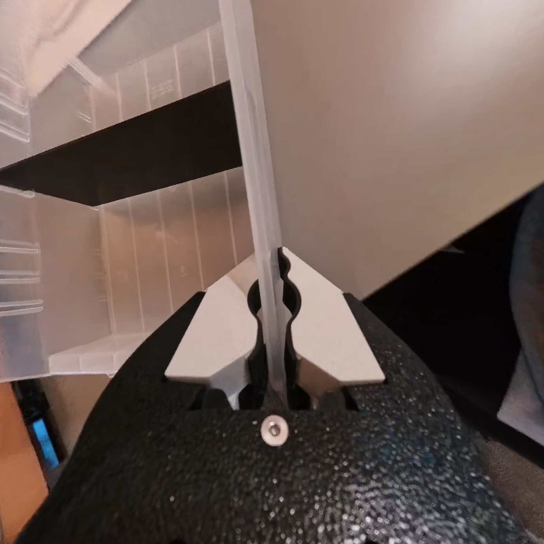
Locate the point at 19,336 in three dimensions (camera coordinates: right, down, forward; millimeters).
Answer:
(-197, 50, 178)

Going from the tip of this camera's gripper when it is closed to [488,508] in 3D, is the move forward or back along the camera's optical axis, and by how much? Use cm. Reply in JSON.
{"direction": "back", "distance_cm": 10.9}

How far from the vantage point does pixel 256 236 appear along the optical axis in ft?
0.335

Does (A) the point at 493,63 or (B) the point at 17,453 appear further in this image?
(B) the point at 17,453

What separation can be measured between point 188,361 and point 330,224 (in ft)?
0.482

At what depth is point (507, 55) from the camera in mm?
155

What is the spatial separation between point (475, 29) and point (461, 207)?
127 mm

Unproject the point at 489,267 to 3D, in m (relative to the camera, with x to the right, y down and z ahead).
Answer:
(0.271, -0.005, 0.285)

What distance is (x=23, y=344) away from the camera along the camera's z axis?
0.590 feet

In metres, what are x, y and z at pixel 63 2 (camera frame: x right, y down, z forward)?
(-0.240, -0.309, 0.262)

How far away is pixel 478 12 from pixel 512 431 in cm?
45.8

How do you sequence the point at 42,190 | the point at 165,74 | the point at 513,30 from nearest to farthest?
the point at 513,30, the point at 42,190, the point at 165,74

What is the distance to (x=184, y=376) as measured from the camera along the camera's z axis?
0.064 metres

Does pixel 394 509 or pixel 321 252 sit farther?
pixel 321 252

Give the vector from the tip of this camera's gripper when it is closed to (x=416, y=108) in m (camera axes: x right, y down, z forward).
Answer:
(0.106, -0.104, 0.016)

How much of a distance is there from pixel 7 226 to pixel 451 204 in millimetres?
333

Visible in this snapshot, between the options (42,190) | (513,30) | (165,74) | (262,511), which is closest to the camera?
(262,511)

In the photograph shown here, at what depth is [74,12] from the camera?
263mm

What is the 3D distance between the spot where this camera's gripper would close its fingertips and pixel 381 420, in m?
0.113

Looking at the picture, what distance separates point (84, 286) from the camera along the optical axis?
0.729 feet

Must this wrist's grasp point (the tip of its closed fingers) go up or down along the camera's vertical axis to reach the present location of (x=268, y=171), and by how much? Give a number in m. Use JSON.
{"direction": "up", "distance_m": 0.057}

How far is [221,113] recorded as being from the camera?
137 mm

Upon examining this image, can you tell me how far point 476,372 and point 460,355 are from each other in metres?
0.024

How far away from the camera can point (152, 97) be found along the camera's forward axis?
23.3cm

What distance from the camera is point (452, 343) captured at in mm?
284

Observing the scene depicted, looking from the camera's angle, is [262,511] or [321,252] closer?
[262,511]

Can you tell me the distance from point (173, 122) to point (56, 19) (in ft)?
0.996
